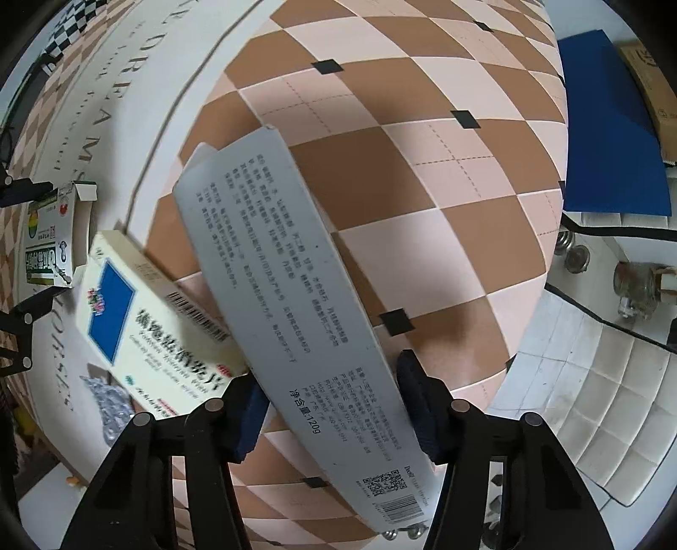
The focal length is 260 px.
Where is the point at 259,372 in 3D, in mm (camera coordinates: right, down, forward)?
(-28, 31, 89)

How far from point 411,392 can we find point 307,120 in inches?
4.75

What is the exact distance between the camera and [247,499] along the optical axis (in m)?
0.126

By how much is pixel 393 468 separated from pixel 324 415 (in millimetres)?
43

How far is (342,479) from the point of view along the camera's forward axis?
9.5cm

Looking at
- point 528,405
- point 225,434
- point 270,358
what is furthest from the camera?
point 528,405

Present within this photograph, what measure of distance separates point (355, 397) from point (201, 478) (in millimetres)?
61

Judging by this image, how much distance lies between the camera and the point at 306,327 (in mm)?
87

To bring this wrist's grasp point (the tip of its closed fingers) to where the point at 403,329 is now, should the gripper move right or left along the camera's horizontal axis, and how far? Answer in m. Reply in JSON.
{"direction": "right", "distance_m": 0.028}

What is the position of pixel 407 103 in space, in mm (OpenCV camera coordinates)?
(32, -82, 93)

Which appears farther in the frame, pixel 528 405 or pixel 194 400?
pixel 528 405

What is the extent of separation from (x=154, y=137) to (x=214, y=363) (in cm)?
11.7

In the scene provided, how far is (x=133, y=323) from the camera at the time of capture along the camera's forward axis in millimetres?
97

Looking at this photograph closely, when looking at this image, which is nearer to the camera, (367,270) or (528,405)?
(367,270)

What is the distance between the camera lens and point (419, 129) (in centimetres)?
9.5

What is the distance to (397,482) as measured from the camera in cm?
9.5

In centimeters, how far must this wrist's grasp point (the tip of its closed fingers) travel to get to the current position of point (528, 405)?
60.0

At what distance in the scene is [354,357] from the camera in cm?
8.8

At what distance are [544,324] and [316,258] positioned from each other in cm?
56.7

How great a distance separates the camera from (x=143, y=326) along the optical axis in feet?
0.320

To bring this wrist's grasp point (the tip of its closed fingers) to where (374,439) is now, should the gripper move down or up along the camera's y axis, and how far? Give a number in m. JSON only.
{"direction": "down", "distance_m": 0.026}

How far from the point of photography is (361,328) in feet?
0.287

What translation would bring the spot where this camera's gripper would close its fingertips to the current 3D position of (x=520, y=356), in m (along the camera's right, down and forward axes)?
(0.380, 0.108, 0.299)

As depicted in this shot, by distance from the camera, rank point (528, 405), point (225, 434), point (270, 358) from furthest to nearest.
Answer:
point (528, 405)
point (270, 358)
point (225, 434)

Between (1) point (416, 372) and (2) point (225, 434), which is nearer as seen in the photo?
(2) point (225, 434)

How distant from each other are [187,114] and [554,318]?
0.656 meters

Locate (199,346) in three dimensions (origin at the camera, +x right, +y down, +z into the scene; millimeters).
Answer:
(-59, 26, 99)
